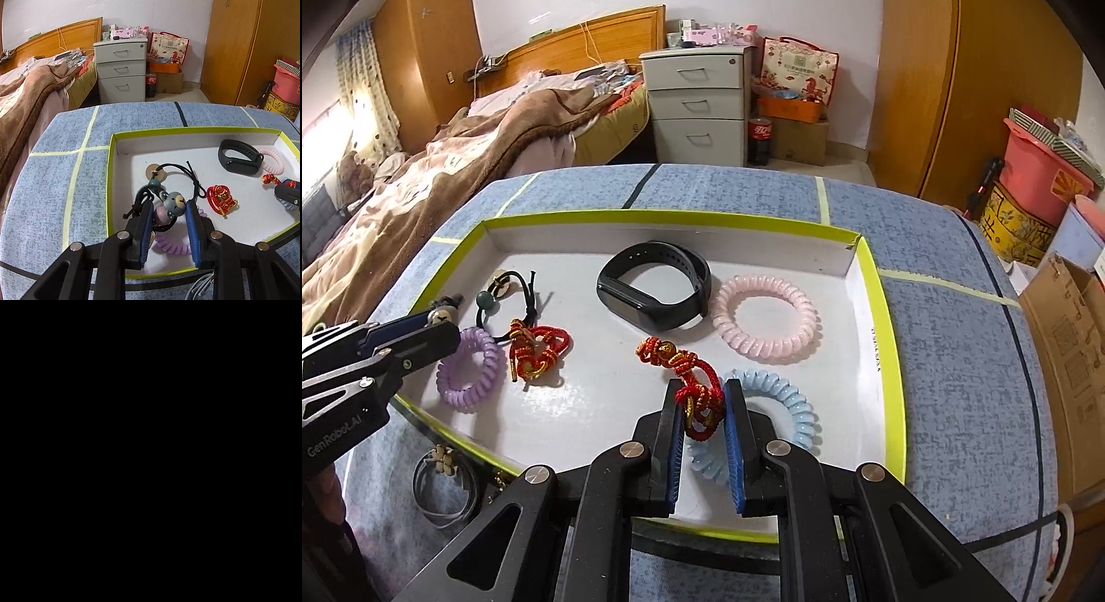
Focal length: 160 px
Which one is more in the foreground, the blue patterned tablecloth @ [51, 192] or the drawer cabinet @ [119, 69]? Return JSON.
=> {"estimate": "blue patterned tablecloth"}
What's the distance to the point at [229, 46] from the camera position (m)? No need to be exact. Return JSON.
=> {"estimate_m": 0.89}
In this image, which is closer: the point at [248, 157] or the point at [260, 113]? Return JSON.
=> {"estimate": "point at [248, 157]"}
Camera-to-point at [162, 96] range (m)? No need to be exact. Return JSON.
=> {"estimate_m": 1.47}
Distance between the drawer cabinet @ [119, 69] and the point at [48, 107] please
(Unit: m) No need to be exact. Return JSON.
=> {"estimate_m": 0.75}
